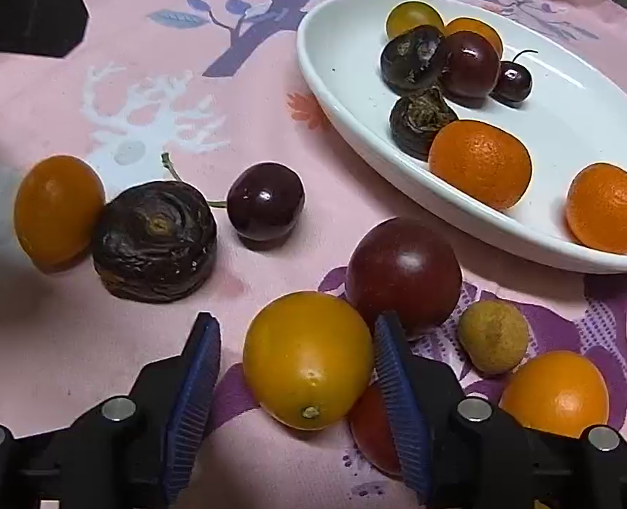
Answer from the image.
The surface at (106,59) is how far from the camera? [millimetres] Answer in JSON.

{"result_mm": 229}

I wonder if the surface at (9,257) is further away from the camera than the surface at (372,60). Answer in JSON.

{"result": false}

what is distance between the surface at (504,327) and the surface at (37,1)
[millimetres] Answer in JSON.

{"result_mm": 163}

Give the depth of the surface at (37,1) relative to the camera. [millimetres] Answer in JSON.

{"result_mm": 78}

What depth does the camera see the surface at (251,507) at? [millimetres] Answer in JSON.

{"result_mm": 111}

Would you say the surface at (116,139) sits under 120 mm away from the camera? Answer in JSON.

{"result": false}

